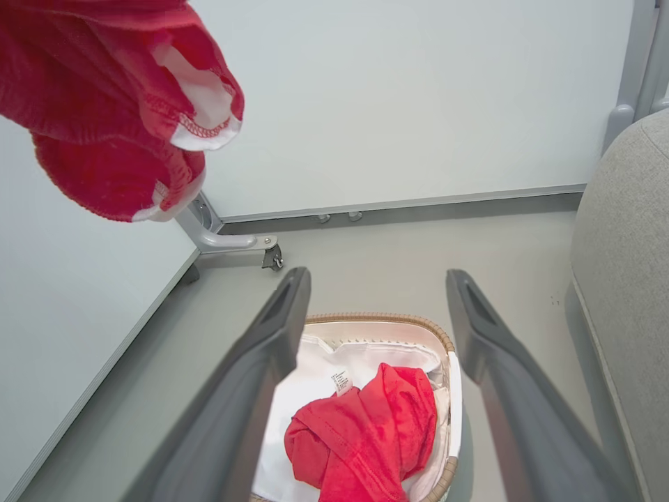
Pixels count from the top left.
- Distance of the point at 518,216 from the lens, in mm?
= 741
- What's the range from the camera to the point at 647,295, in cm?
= 26.6
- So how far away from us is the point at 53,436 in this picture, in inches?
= 22.9
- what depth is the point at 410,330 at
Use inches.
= 18.0
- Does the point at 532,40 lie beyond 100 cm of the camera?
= No
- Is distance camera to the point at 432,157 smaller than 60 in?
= Yes
